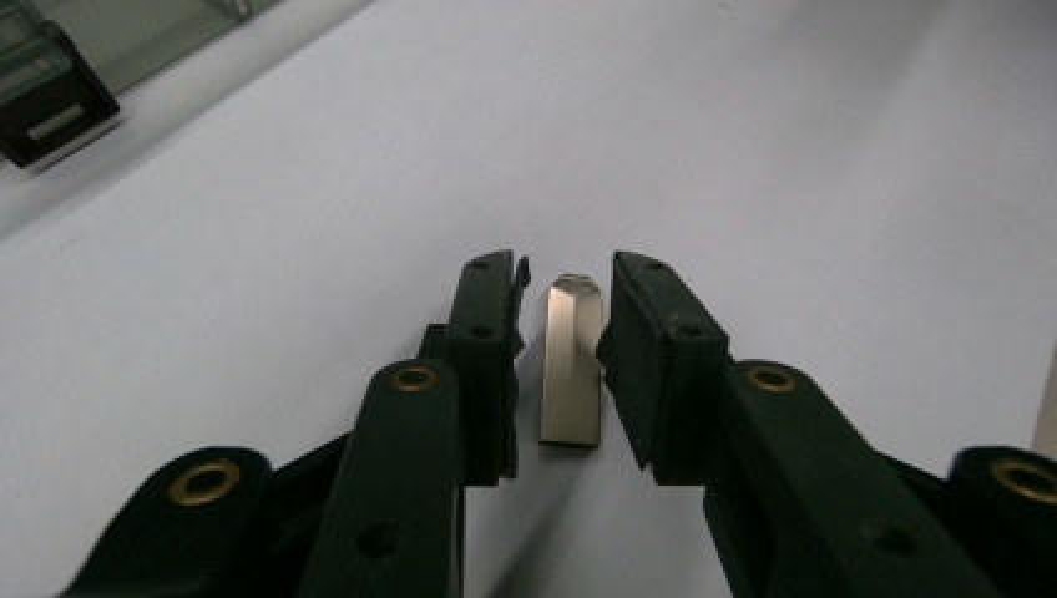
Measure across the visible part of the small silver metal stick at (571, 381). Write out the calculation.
True span ≈ 3.5 cm
Endpoints: (569, 444), (575, 274)
Apparent span = √((575 - 569)² + (444 - 274)²) = 170 px
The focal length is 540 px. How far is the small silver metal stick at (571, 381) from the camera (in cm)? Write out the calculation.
Depth = focal length · true span / apparent span = 540 · 3.5 / 170 = 11.1 cm
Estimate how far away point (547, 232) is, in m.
0.135
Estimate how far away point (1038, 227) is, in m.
0.148
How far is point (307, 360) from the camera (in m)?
0.115
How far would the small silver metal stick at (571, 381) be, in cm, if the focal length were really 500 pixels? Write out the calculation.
Depth = focal length · true span / apparent span = 500 · 3.5 / 170 = 10.3 cm
